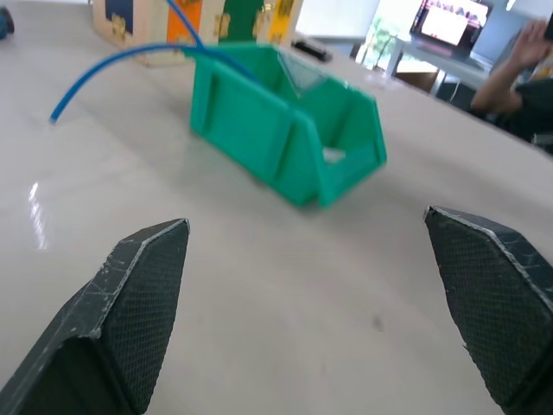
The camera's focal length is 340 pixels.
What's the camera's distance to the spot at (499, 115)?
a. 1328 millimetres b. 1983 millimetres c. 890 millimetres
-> c
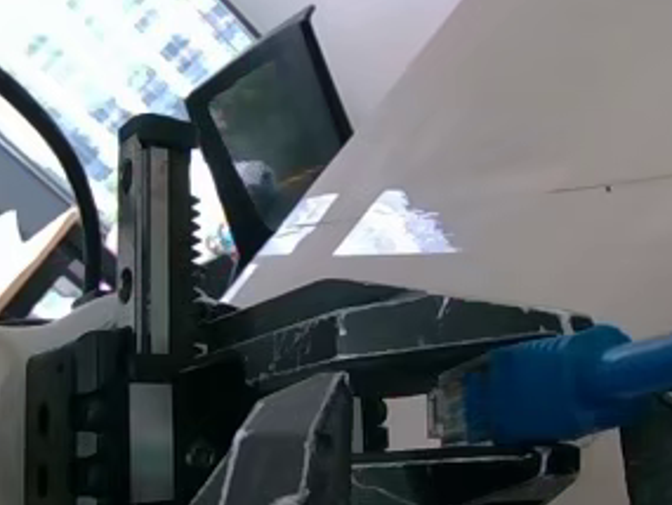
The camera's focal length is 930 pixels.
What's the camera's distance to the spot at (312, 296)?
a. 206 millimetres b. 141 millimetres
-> b
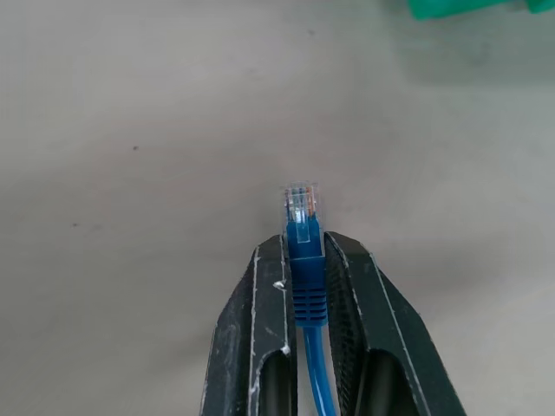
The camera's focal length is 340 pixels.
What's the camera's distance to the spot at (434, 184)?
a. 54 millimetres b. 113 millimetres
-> b
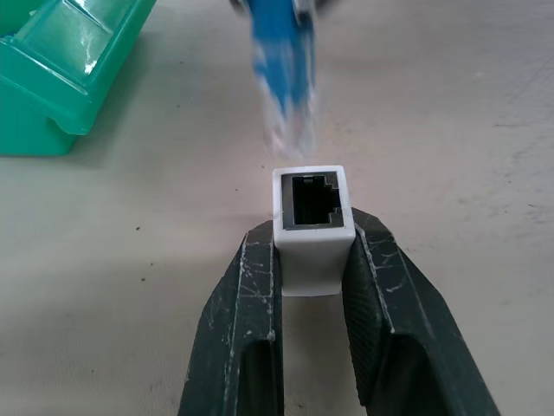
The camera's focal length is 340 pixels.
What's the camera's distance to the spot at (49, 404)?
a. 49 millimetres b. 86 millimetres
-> b
